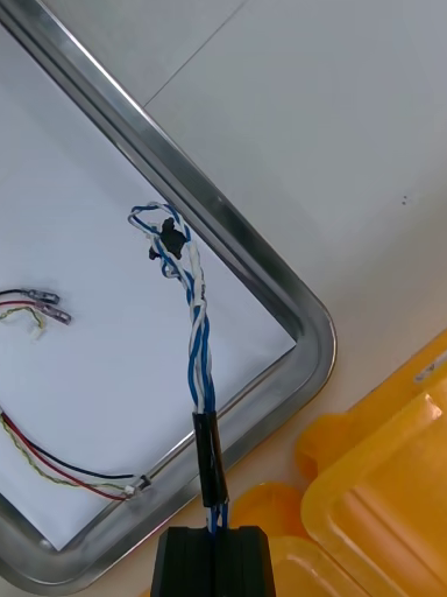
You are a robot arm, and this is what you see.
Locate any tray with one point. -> (235, 250)
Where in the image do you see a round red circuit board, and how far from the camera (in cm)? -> I'd need a view that shows the round red circuit board, and this one doesn't.
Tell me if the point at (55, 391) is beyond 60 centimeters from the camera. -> no
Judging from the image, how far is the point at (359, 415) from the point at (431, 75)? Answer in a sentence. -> That's roughly 19.7 centimeters.
